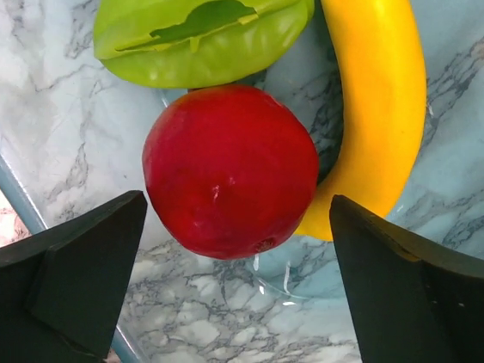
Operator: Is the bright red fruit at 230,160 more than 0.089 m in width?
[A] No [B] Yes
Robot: [A]
